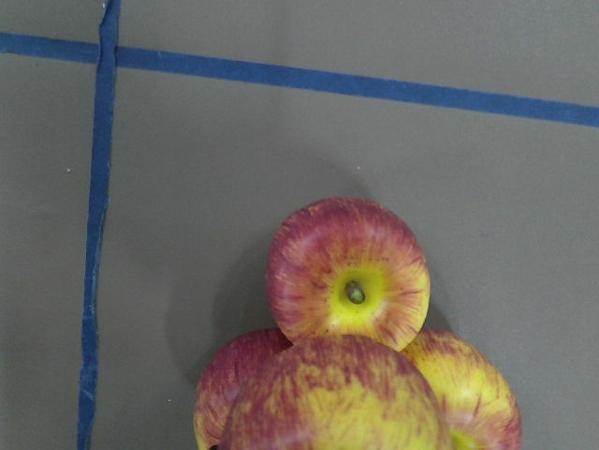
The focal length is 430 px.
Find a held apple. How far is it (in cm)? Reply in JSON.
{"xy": [333, 403], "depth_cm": 12.2}
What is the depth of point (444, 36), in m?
0.212
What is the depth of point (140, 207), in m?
0.224
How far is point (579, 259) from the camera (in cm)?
23.0
